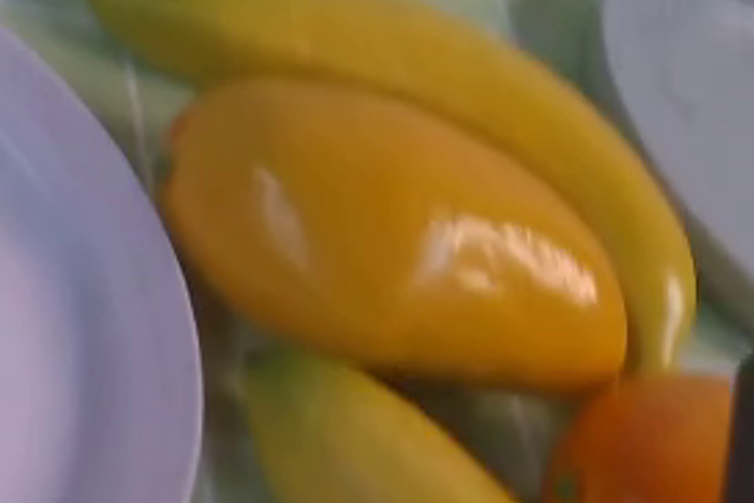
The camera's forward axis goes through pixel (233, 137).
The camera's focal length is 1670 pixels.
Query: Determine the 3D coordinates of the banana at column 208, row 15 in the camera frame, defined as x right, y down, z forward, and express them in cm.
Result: (-0.6, -2.9, 40.0)
